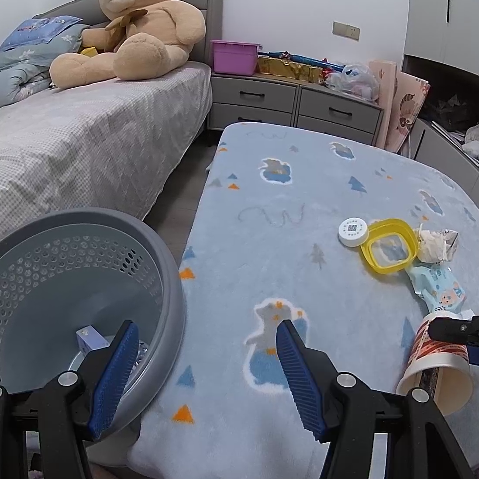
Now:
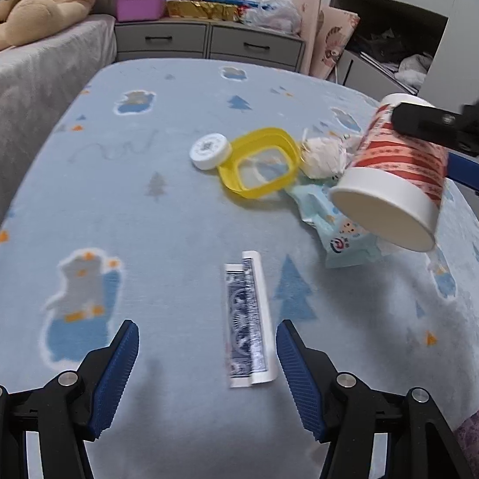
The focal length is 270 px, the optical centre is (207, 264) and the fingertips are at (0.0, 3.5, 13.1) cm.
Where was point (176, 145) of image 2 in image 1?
[323, 221]
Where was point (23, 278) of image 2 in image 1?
[219, 315]
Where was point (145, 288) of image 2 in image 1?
[323, 336]
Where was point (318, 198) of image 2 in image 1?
[428, 277]
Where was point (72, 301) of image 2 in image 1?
[269, 339]
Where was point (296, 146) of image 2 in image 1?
[415, 237]
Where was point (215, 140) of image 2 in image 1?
[359, 224]
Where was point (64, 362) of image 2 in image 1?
[267, 385]
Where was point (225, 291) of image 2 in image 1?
[373, 343]
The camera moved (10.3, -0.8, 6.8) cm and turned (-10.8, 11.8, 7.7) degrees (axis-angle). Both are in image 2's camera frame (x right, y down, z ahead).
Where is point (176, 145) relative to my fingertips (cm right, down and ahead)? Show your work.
Match in image 1: (323, 221)
Lens distortion: too large to triangulate
Depth ≈ 26.3 cm
Right of the camera ≈ -3.3 cm
Down from the camera ≈ -12.6 cm
Offset = (right, down, depth) - fingertips = (-3.3, -12.6, 26.3) - (0.0, 3.5, 13.1) = (-3.3, -16.1, 13.2) cm
If I closed now, would that point be between the fingertips? no
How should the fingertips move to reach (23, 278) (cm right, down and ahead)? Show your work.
Match in image 1: (219, 315)
Lens distortion: too large to triangulate
Depth ≈ 16.7 cm
Right of the camera ≈ -13.7 cm
Down from the camera ≈ 1.0 cm
Offset = (right, down, depth) - fingertips = (-13.7, 1.0, 16.7) - (0.0, 3.5, 13.1) = (-13.7, -2.5, 3.6) cm
If I closed now, would that point be between the fingertips? no
